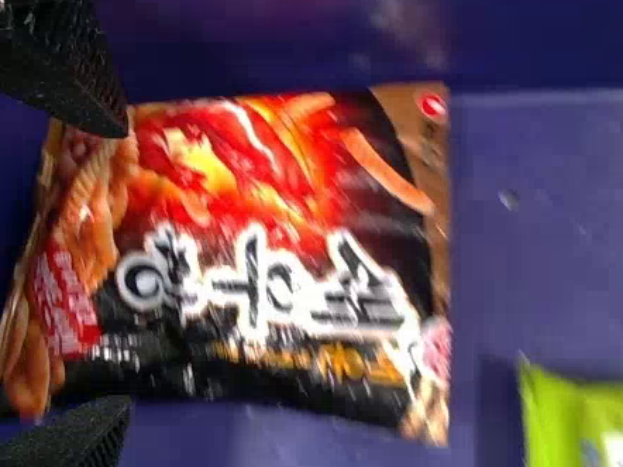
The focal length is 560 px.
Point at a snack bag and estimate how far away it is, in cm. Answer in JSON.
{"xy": [245, 250], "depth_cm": 24.2}
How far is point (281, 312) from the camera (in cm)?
24.0
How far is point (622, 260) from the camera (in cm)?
25.7
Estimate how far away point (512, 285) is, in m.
0.27
